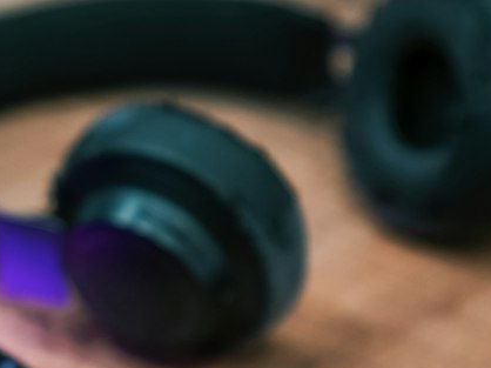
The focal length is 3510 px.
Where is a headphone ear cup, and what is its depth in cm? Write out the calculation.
Pixel: (179, 233)
Endpoints: (88, 128), (260, 329)
Span in the image = √((260 - 88)² + (329 - 128)²) = 265 px
Actual span ≈ 5.9 cm
Depth = focal length · actual span / span in the image = 3510 · 5.9 / 265 = 78.1 cm
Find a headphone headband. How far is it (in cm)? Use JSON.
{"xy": [69, 67], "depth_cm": 91.9}
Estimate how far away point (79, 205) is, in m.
0.810
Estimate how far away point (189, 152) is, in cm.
78.1
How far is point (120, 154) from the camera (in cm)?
79.0
